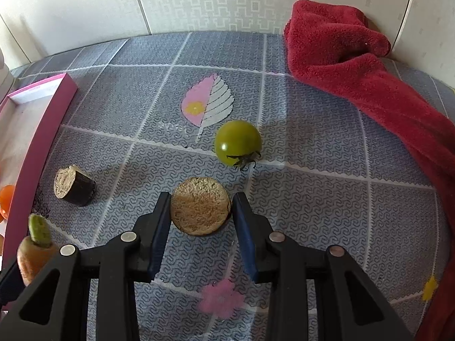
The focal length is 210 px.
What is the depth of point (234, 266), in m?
0.116
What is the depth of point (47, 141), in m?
0.188
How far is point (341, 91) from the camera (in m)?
0.152
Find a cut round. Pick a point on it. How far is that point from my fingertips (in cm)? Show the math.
Where the fingertips would meet: at (203, 199), depth ≈ 12.9 cm
Cut round: at (200, 205), depth ≈ 10.9 cm
Ahead = object depth − fingertip depth = 10.9 − 12.9 = -2.0 cm
Right of the fingertips ≈ -0.2 cm
Down from the fingertips ≈ -0.2 cm
Distance = √(ahead² + right² + down²) = √((-2.0)² + (-0.2)² + (-0.2)²) = 2.0 cm
